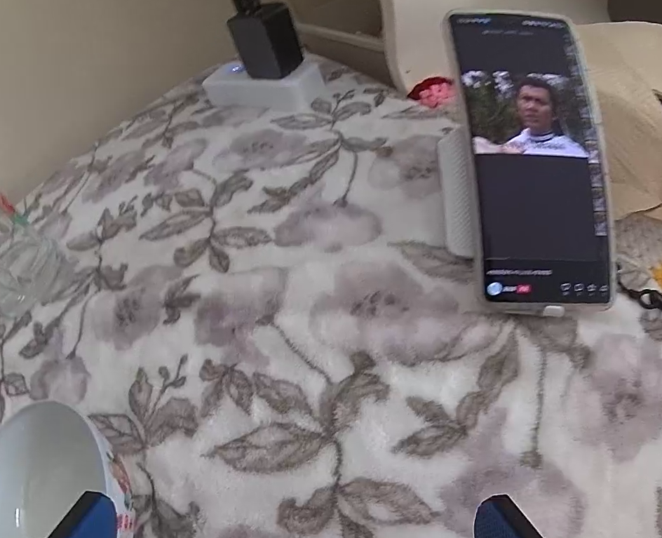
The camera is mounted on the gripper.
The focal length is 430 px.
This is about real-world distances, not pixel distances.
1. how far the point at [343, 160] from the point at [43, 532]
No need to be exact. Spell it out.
Thirty-one centimetres
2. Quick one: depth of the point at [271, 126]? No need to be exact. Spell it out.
Thirty-six centimetres
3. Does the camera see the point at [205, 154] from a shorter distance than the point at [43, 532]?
No
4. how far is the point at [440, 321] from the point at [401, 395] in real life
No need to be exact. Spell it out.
Four centimetres
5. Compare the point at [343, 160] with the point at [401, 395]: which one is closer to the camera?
The point at [401, 395]
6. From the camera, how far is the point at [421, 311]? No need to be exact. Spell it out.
Twenty-two centimetres
